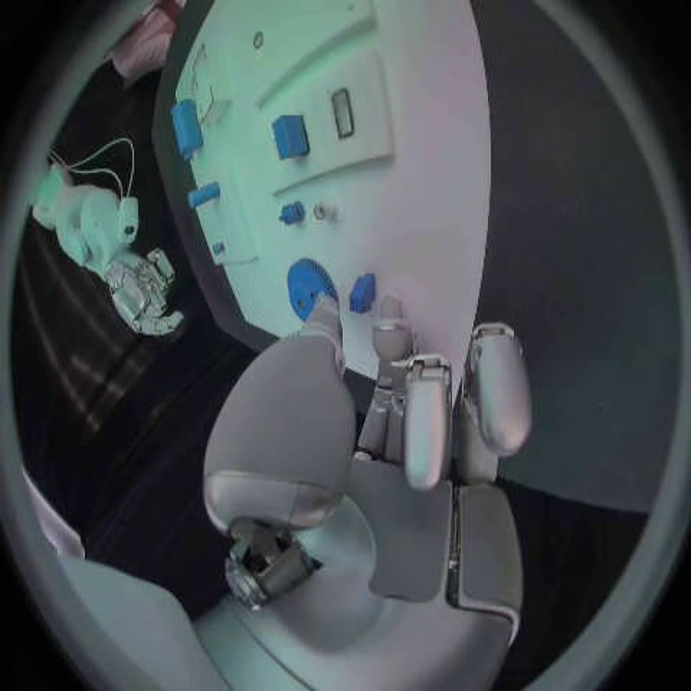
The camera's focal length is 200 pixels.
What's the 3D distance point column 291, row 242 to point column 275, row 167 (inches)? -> Around 2.3 inches
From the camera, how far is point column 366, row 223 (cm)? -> Around 12.3 centimeters
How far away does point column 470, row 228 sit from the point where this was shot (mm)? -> Around 87 millimeters
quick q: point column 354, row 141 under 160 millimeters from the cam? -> Yes
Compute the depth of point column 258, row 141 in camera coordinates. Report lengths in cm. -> Around 12.5 centimeters
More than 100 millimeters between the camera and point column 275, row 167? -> Yes
